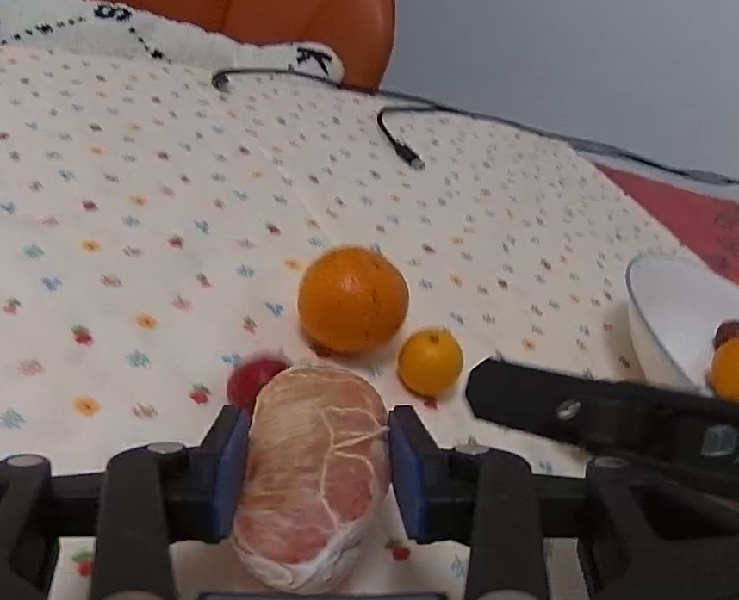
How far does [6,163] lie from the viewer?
0.881ft

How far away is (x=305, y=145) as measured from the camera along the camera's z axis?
1.341ft

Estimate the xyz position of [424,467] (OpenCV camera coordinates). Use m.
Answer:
(0.010, 0.030, 0.114)

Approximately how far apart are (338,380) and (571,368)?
0.184 m

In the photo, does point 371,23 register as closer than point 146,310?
No

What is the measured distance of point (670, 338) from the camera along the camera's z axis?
352 mm

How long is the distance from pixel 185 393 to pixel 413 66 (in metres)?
1.643

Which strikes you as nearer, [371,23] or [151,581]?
[151,581]

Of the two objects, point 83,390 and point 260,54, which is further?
point 260,54

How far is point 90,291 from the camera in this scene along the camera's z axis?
0.222m

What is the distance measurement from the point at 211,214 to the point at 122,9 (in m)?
0.596

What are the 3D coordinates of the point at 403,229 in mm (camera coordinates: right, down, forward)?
(19, -39, 356)

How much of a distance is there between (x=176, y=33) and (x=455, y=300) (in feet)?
2.059

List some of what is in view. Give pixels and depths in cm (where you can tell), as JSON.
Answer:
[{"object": "plate", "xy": [664, 314]}, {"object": "small orange", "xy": [429, 360], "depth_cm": 23.7}, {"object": "small red fruit", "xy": [252, 377]}, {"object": "peeled pomelo segment", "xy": [315, 499], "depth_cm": 12.7}]

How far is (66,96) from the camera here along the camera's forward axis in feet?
1.151

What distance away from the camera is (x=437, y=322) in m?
0.292

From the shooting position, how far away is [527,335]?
0.314 metres

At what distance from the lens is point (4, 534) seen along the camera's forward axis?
6.9cm
